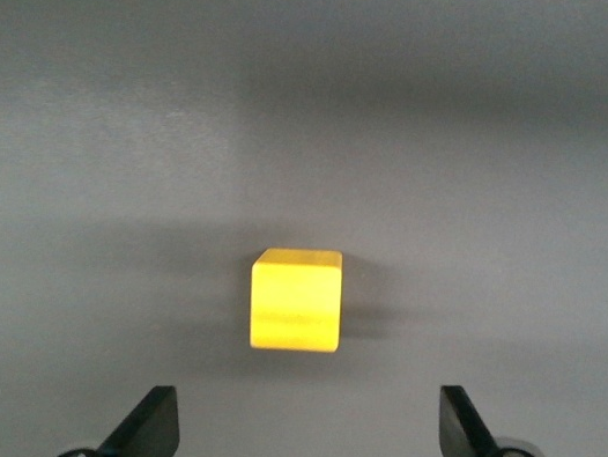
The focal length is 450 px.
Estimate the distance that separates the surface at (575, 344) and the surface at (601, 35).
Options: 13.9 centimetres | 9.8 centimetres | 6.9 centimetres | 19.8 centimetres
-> 19.8 centimetres
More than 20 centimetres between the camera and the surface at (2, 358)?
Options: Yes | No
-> Yes
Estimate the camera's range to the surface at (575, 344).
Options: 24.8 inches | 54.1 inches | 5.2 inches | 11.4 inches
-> 11.4 inches
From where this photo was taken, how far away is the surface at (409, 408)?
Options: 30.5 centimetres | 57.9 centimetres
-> 30.5 centimetres
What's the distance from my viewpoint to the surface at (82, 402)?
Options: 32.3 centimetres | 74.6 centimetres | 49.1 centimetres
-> 32.3 centimetres
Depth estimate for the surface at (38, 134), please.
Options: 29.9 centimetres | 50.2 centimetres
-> 29.9 centimetres
